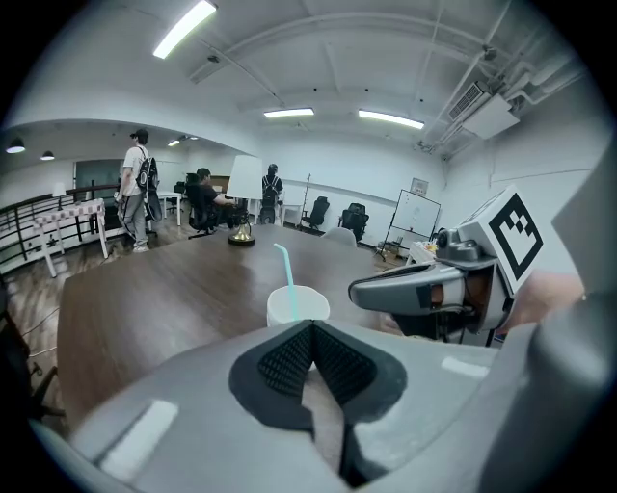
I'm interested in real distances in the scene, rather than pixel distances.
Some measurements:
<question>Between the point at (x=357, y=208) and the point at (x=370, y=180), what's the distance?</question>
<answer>The point at (x=357, y=208) and the point at (x=370, y=180) are 137 centimeters apart.</answer>
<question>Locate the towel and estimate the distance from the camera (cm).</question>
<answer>I don't see the towel anywhere in the frame.</answer>
